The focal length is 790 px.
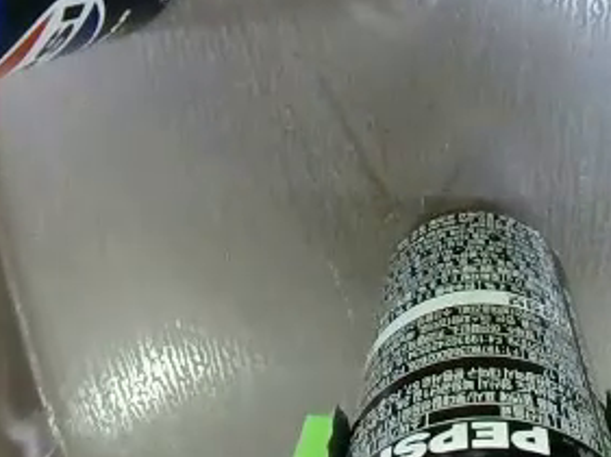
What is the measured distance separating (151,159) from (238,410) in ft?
0.29

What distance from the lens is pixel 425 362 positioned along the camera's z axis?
0.13 meters

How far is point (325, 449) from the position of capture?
0.13 m

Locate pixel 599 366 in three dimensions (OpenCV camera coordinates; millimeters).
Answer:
(89, 43, 229)

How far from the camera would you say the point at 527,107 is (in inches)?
8.02

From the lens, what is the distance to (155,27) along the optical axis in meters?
0.22

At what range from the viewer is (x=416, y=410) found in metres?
0.12

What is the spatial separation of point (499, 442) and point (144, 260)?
6.37 inches

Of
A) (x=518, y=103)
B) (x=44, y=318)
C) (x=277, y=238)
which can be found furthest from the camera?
(x=44, y=318)

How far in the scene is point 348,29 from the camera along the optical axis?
0.20 metres

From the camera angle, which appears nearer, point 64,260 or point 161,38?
point 161,38

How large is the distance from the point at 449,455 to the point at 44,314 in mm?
193

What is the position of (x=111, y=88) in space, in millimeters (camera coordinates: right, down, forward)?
(-58, -40, 225)

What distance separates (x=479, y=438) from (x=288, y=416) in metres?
0.16

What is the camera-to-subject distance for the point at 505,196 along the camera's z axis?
0.21 m

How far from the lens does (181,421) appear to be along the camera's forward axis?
26.8 centimetres

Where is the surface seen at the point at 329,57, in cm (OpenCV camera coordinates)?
(0.6, -4.6, 20.9)

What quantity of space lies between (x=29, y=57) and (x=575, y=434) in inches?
4.76

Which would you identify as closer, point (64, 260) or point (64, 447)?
point (64, 260)

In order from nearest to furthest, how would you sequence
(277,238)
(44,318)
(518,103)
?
(518,103) → (277,238) → (44,318)

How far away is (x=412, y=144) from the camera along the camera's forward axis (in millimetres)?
214

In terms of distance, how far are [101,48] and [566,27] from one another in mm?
131
